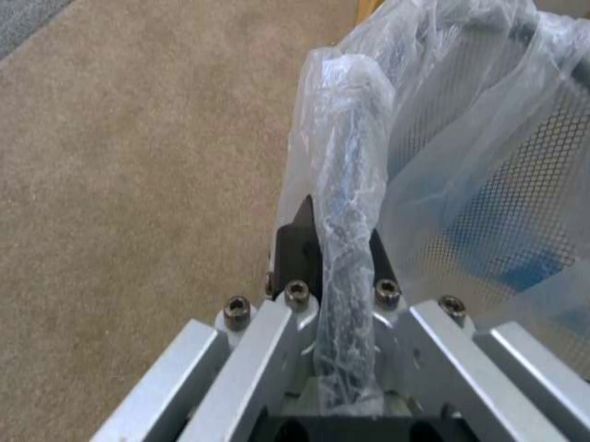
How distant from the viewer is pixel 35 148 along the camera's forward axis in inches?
16.23

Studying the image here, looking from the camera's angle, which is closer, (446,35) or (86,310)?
(446,35)

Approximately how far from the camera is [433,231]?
21.3 centimetres

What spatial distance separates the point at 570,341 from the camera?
0.625ft

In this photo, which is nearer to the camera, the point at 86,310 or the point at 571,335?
the point at 571,335

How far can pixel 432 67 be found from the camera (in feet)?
0.486

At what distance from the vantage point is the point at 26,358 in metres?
0.313

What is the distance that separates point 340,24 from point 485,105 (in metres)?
0.828

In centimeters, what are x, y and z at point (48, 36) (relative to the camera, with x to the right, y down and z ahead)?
(-41.5, -23.5, 50.0)

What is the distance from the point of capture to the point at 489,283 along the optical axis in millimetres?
217

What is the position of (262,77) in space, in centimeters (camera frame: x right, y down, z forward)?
(-6.9, -23.5, 64.7)

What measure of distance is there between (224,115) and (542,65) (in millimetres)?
489

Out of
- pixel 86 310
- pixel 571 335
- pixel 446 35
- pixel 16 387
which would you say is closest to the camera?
pixel 446 35

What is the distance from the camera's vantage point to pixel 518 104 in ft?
0.539

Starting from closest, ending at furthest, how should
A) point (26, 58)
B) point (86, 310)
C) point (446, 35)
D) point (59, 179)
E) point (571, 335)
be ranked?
point (446, 35)
point (571, 335)
point (86, 310)
point (59, 179)
point (26, 58)

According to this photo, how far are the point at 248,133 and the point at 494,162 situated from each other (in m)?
0.441

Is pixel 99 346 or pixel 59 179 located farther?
pixel 59 179

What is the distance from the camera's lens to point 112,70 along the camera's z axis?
0.514m

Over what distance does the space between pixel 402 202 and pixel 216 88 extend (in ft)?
1.581

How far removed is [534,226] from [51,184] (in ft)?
1.724

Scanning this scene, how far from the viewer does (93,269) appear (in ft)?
1.223

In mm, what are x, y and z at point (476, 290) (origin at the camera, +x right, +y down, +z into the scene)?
(135, 38, 222)
